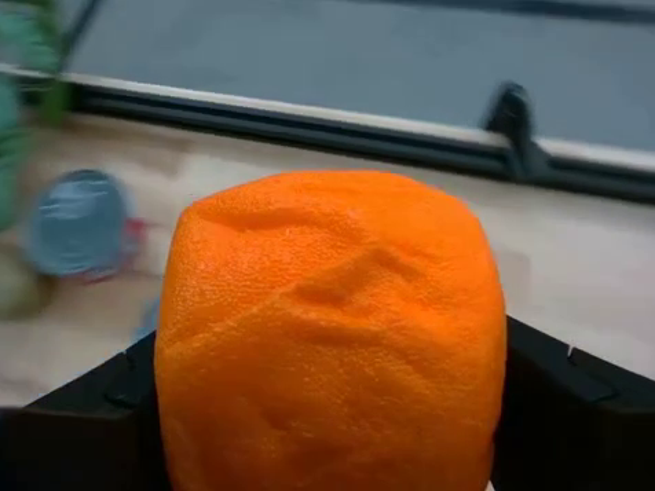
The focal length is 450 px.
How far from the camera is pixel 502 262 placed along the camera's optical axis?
0.33m

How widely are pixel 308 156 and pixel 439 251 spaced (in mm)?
304

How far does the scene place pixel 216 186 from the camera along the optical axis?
365 millimetres

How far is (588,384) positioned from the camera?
6.5cm

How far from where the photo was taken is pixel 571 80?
1.28 metres

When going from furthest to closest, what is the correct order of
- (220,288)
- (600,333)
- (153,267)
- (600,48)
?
(600,48) → (153,267) → (600,333) → (220,288)

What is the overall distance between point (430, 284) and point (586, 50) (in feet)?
5.08

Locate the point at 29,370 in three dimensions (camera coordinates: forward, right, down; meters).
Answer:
(0.321, -0.223, 0.094)

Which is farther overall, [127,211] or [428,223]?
[127,211]

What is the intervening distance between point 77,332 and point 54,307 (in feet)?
0.10

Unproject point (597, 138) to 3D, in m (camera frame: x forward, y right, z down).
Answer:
(1.223, 0.715, -0.285)

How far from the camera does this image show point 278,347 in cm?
6.6

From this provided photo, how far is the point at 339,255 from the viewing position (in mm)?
72

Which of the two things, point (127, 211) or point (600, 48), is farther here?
point (600, 48)

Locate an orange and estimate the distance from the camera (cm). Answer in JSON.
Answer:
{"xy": [330, 334], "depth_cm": 6.7}

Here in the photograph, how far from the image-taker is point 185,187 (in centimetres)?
36.6

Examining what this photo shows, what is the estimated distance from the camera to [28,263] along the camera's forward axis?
329 millimetres

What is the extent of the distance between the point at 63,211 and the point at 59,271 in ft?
0.16
